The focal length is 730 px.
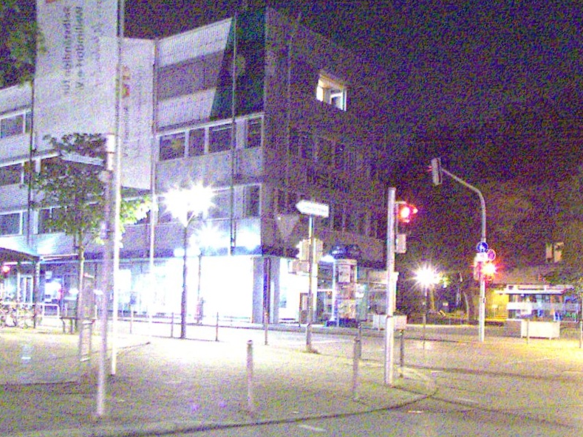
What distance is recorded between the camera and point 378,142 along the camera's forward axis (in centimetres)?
4924

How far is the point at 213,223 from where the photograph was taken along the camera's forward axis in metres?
39.7

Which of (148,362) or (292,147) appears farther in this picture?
(292,147)

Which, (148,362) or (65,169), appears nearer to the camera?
(65,169)

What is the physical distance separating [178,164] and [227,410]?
110 ft

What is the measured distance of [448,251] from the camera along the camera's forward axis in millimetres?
48799

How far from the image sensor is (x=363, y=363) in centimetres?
1587

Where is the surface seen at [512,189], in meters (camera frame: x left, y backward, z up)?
(-13.79, -49.02, 1.66)

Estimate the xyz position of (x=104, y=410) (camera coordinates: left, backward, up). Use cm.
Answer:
(212, -793, -209)

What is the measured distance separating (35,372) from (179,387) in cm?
254

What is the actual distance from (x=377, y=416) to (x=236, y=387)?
2.66 m

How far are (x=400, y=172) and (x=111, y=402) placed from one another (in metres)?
68.4

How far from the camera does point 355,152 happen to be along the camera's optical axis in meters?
48.1

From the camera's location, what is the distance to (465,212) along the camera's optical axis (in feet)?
163

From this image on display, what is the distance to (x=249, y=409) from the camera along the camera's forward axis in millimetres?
9128

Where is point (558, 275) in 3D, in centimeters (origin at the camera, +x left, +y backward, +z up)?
(-1591, -4637, -343)

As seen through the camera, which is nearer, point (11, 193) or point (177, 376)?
point (177, 376)

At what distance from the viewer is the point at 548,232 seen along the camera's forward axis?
50.5 m

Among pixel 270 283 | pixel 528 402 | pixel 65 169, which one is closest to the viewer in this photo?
pixel 65 169

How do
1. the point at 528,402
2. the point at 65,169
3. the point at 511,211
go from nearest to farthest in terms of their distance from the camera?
the point at 65,169 → the point at 528,402 → the point at 511,211

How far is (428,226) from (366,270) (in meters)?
5.30

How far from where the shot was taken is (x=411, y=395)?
11335mm

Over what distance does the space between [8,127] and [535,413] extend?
51.2m
